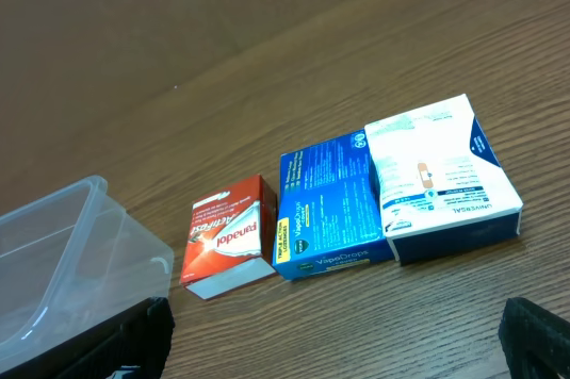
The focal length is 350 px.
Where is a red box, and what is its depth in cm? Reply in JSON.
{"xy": [231, 235], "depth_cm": 25.9}
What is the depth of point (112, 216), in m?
0.247
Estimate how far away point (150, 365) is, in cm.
8.6
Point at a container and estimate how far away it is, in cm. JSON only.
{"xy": [82, 262], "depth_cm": 21.1}
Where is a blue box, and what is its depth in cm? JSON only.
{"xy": [330, 240], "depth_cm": 22.5}
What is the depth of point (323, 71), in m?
0.433
